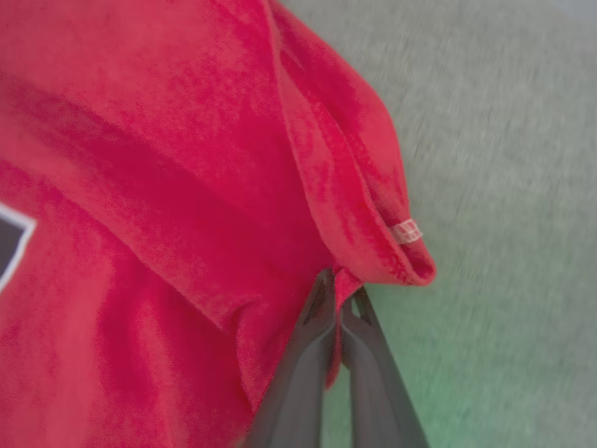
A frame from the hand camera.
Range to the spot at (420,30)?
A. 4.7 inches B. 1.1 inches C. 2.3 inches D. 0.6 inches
A
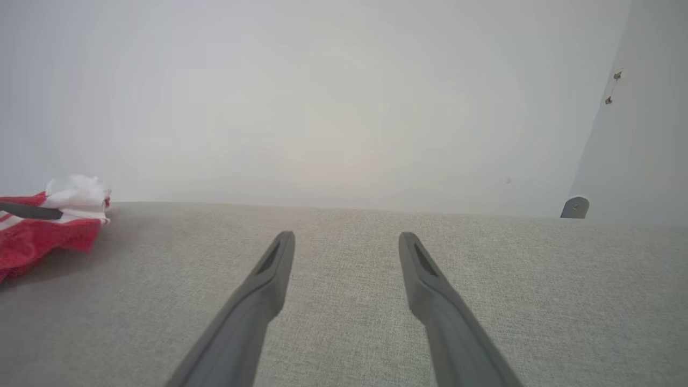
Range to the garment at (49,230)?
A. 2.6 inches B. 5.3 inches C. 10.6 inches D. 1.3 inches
C
